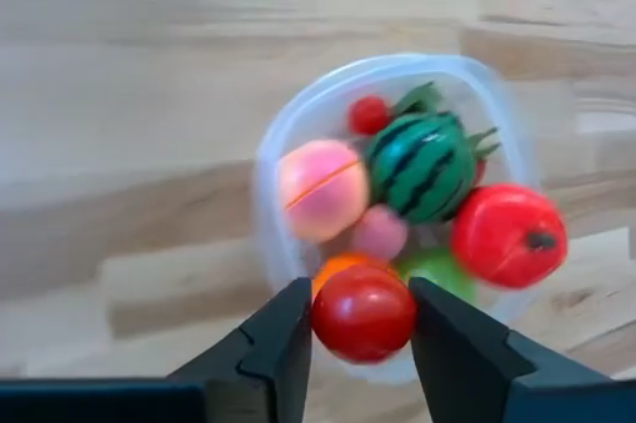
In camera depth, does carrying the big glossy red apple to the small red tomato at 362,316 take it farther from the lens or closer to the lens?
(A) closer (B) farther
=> (A)
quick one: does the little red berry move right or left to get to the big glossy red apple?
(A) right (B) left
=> (A)
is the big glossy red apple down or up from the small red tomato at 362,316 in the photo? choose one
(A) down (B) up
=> (B)
